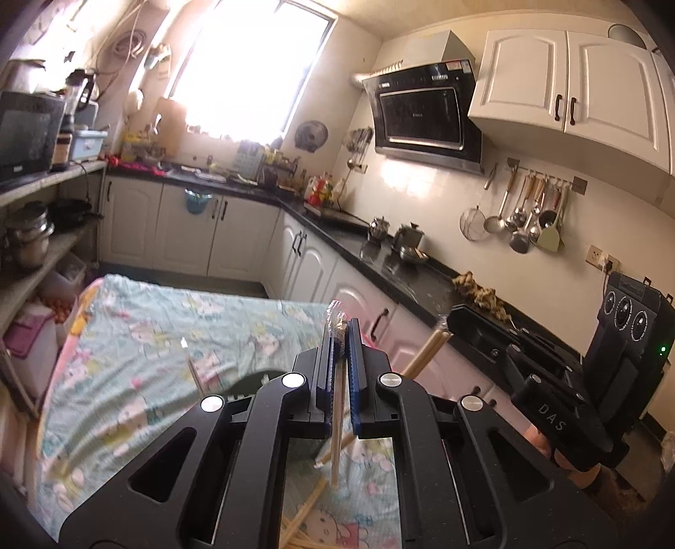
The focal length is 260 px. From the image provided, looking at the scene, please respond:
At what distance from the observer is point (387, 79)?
49.64 inches

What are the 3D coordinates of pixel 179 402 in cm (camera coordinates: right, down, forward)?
(-26.5, 22.4, 33.7)

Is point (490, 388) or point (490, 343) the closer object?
point (490, 343)

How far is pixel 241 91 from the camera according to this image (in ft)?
5.68

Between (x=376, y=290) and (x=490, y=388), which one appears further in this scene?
(x=376, y=290)

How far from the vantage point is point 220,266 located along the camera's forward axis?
1.71 m

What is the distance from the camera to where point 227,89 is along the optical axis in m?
1.67

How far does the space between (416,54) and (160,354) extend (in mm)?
1820

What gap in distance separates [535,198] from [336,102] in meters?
1.93

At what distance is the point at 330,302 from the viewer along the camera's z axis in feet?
3.68

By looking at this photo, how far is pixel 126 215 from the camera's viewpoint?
1.21m

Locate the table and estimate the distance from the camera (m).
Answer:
[139,338], 0.417 m

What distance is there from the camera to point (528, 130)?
692 millimetres

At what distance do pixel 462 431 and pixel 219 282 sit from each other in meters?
1.88

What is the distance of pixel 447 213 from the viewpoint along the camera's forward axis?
1287 mm

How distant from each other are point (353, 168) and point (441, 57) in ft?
3.99

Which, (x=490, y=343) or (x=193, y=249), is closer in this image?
(x=490, y=343)

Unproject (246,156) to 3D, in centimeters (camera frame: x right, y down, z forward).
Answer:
(-75.4, -94.2, 193.3)
